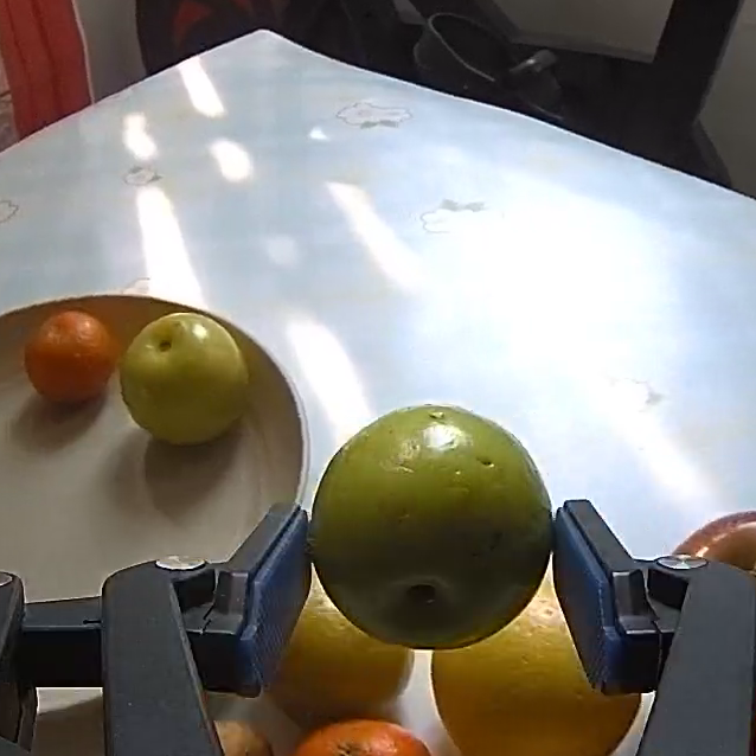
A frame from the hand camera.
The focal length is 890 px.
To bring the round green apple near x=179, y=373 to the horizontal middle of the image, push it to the right.
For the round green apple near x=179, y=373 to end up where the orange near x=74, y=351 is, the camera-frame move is 5.2 cm to the left, 0.7 cm up and 2.6 cm forward.
